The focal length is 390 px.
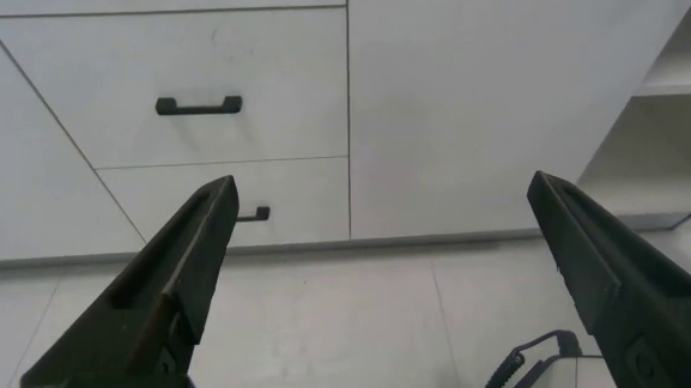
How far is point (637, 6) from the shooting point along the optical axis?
43.6 cm

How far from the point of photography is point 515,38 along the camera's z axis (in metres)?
0.457

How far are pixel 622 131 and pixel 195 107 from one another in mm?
970

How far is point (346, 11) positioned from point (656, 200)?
2.602 ft

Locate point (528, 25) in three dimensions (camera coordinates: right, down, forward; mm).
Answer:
(212, -195, 445)

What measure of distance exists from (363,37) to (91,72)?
316 mm

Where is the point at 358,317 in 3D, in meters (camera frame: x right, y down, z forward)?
(0.026, 0.246, 0.763)

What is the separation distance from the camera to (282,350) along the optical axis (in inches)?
28.58

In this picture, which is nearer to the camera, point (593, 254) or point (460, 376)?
point (593, 254)

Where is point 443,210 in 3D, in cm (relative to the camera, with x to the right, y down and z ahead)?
(17.9, 3.0, 70.5)

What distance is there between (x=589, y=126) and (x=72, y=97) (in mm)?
705

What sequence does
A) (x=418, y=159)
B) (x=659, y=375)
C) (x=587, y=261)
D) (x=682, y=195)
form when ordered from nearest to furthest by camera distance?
(x=659, y=375), (x=587, y=261), (x=418, y=159), (x=682, y=195)

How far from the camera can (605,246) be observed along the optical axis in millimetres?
89

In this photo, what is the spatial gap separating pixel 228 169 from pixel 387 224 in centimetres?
30.3

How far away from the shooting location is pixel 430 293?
2.597 feet

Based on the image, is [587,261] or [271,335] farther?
[271,335]

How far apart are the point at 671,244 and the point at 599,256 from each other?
102.6cm

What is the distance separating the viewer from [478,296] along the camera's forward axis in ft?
2.580

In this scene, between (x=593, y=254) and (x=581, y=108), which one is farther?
(x=581, y=108)

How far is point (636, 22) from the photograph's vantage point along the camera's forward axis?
0.451 meters

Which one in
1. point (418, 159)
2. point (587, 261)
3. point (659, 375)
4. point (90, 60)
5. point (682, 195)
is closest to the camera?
point (659, 375)

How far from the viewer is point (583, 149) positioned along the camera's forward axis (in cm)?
60.9

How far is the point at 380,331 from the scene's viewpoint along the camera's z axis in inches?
29.37
